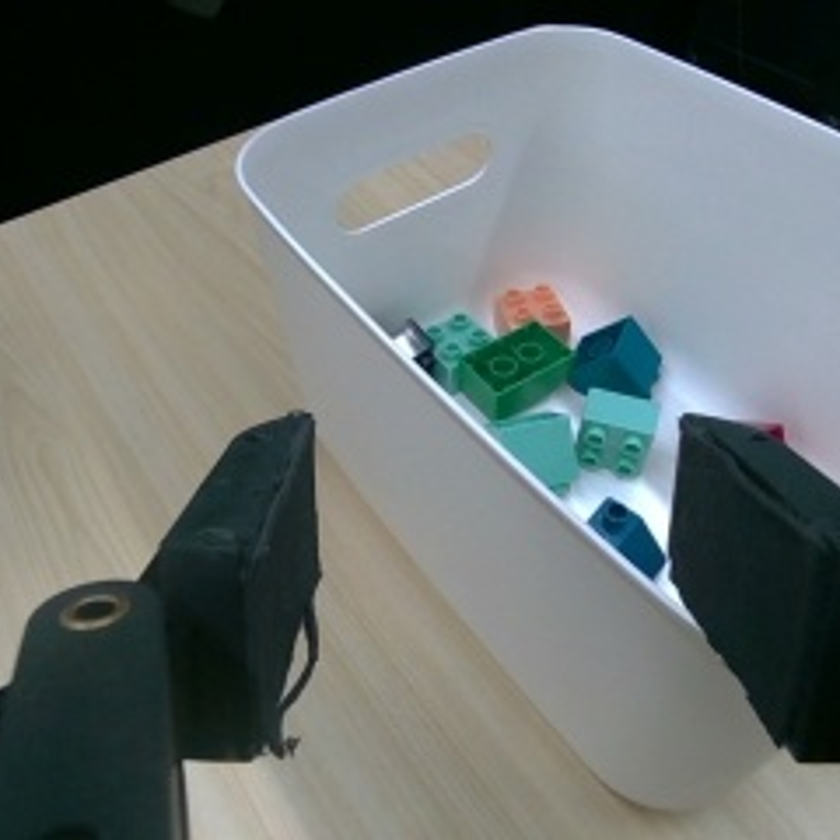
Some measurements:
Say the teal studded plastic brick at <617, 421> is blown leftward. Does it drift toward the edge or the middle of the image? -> the middle
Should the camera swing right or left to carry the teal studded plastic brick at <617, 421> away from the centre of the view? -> left
